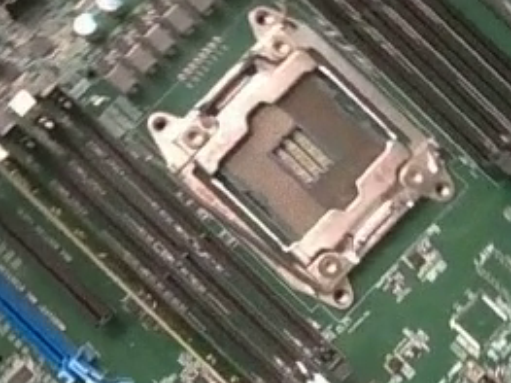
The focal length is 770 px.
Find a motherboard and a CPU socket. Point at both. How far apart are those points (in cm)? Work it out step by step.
Motherboard: pixel (199, 156), depth ≈ 28.7 cm
CPU socket: pixel (298, 154), depth ≈ 29.0 cm
Offset in the image plane ≈ 3.7 cm
Depth offset = 29.0 - 28.7 = 0.3 cm
Straight-line distance = sqrt(offset in the image plane^2 + depth offset^2) = sqrt(3.7^2 + 0.3^2) = 3.7 cm
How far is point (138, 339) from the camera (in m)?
0.29
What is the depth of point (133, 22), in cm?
29.2
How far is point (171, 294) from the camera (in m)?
0.29
